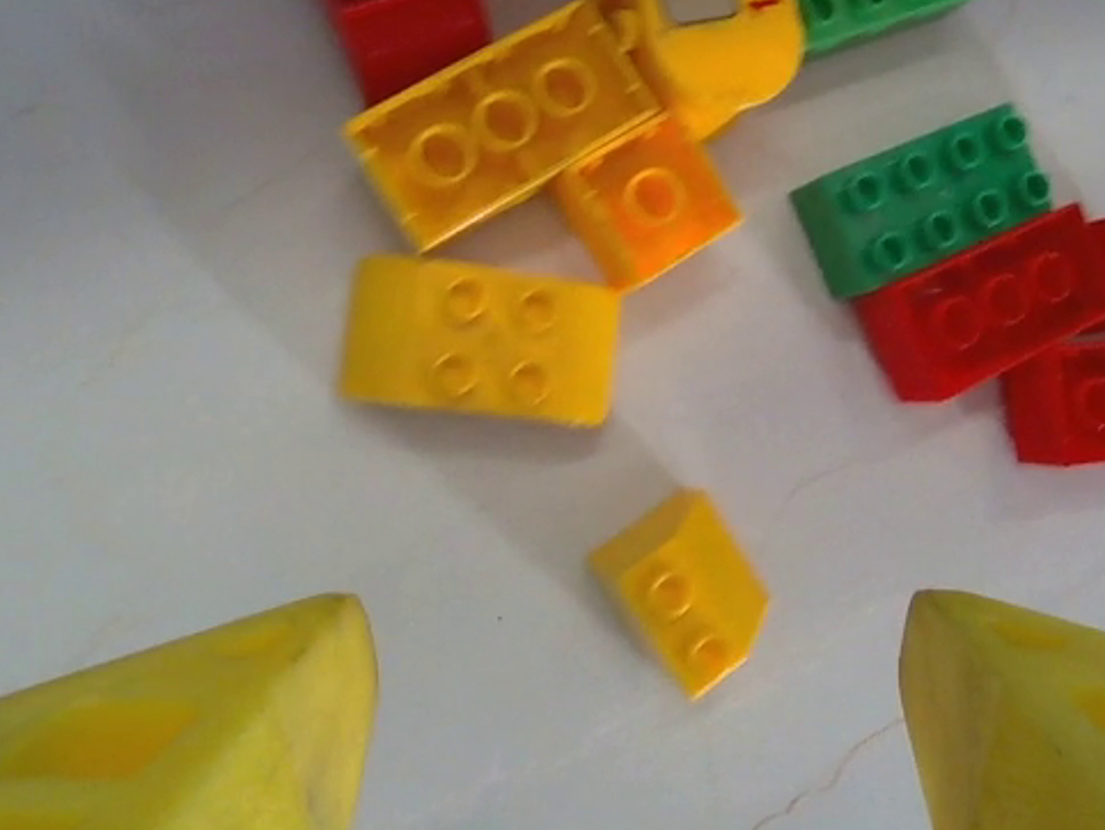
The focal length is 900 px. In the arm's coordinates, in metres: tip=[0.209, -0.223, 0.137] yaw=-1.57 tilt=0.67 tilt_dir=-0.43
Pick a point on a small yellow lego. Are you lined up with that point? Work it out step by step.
Small yellow lego: pixel (679, 592)
Spot straight below the gripper: (473, 530)
Error right in the picture: about 0.039 m
Error up in the picture: about -0.012 m
Picture right, in the arm's axes = (cos(yaw), sin(yaw)) = (cos(-1.57), sin(-1.57)) = (0.001, -1.000)
Picture up, in the arm's axes = (-sin(yaw), cos(yaw)) = (1.000, 0.001)
Move = error right * picture right + error up * picture up = 0.039 * (0.001, -1.000) + (-0.012) * (1.000, 0.001) = (-0.012, -0.039) m
Target = tip + move = (0.209, -0.223) + (-0.012, -0.039) = (0.197, -0.262) m
Distance to move = sqrt((-0.012)^2 + (-0.039)^2) = 0.041 m
Lined up (within 0.02 m)? 0.041 >= 0.02, so no
